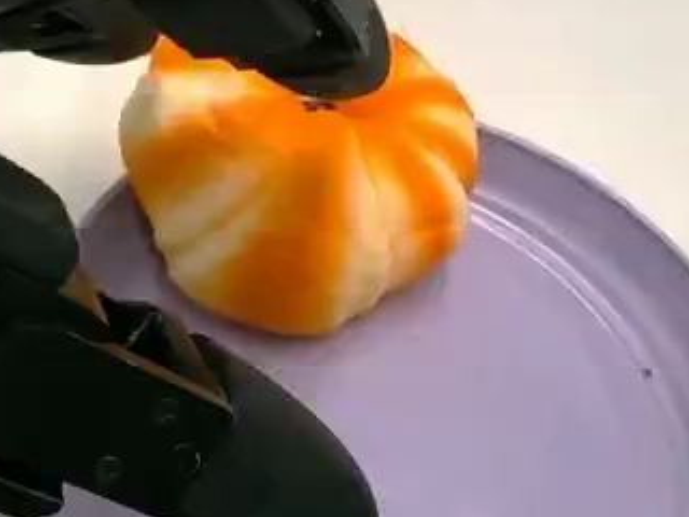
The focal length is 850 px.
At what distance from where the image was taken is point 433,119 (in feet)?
0.770

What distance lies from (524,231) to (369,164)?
73mm

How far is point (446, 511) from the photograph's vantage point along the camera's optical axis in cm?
22.8

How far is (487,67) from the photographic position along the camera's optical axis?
0.334m

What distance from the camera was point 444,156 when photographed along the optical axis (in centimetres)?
23.4

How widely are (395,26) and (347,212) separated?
14.8 centimetres

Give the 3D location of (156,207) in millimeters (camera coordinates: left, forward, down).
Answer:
(50, 222, -13)

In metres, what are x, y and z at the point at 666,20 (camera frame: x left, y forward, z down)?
(-0.135, 0.369, -0.101)

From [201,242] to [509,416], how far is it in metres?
0.097

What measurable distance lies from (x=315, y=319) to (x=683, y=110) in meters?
0.191

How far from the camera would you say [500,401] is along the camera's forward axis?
246mm

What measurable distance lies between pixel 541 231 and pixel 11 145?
0.567 feet

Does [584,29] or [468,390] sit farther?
[584,29]

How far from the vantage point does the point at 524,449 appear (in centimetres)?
24.0

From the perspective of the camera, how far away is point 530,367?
252 millimetres

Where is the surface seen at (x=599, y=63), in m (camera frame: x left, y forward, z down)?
(-0.101, 0.347, -0.078)

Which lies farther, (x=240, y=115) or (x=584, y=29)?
(x=584, y=29)

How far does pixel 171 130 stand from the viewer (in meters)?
0.212

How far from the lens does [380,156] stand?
22.3 centimetres
